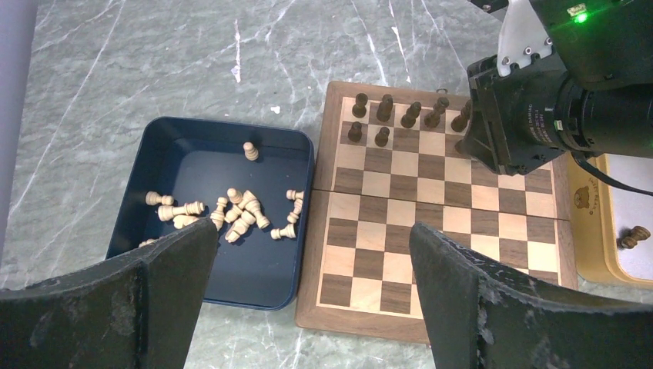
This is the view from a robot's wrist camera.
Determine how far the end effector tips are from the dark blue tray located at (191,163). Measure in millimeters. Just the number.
302
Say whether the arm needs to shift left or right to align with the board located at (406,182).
right
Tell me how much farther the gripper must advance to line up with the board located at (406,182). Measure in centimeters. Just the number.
16
